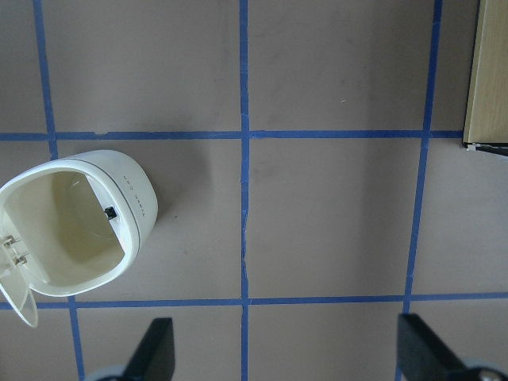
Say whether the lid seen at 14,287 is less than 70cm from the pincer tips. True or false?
true
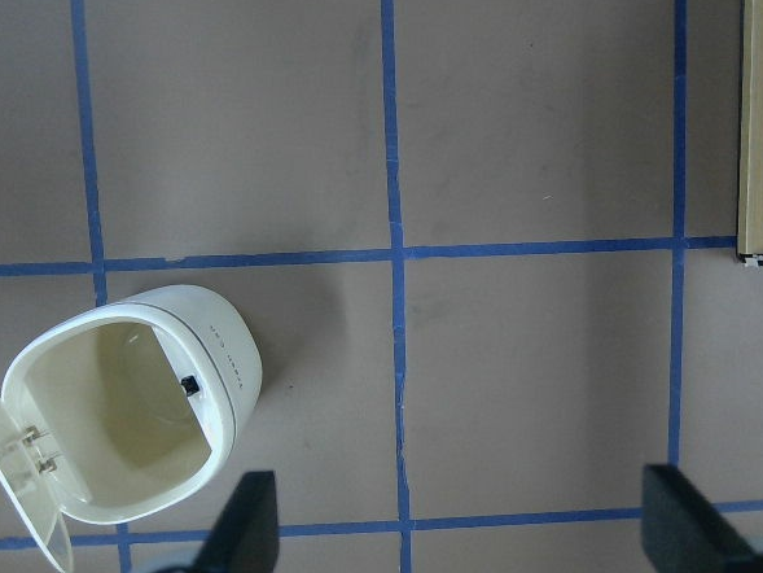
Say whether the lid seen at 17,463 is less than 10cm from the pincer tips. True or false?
false
